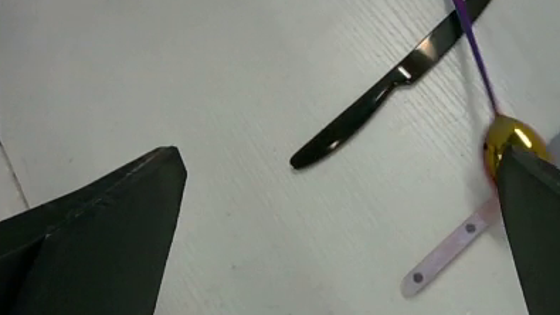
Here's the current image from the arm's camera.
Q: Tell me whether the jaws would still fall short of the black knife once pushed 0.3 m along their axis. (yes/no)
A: no
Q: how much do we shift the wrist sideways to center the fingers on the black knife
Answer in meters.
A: Looks like 0.077 m right.
